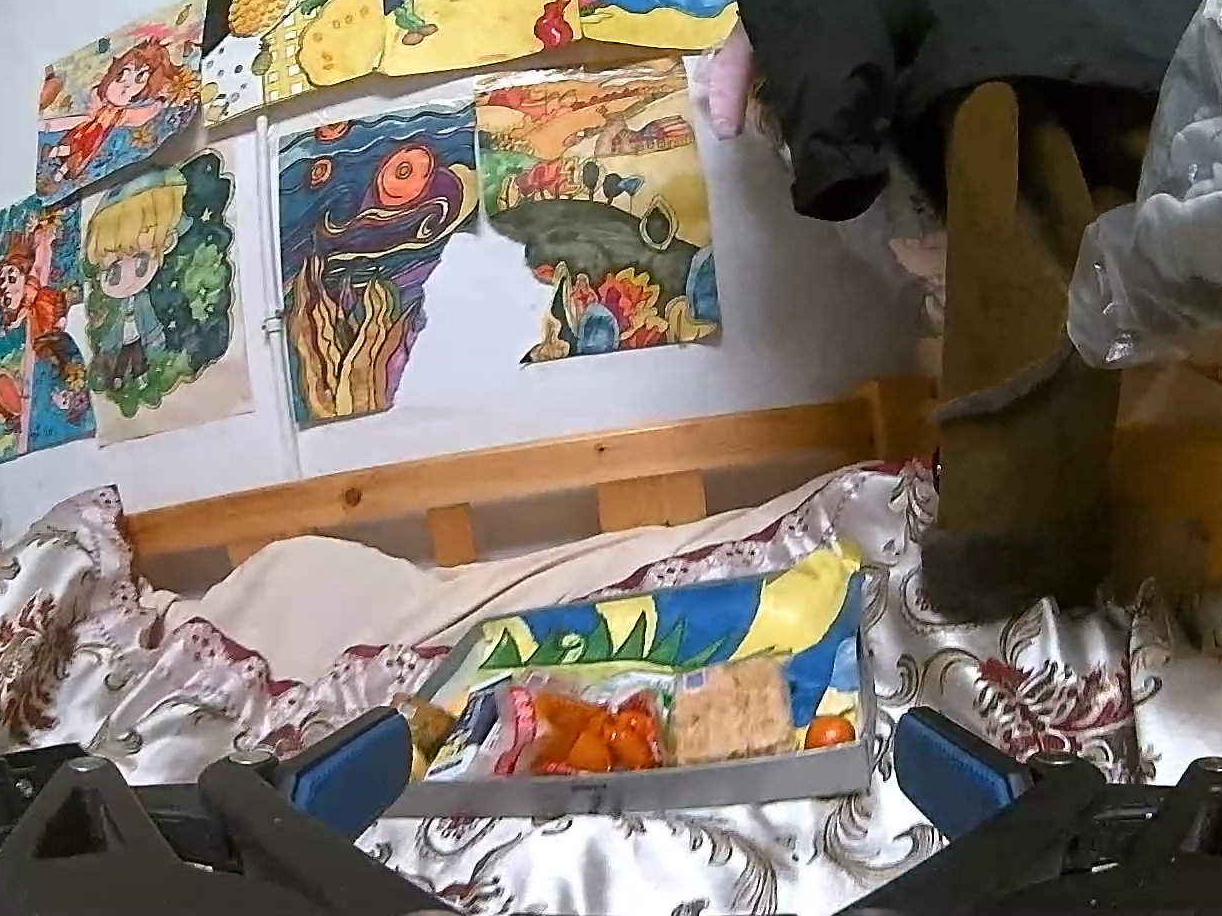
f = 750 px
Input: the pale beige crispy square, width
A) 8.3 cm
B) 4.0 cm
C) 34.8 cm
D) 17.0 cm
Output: A)
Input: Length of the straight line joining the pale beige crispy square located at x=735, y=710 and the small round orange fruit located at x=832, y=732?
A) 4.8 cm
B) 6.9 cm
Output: B)
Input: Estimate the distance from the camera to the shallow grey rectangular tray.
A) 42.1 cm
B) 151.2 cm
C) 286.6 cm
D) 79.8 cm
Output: A)
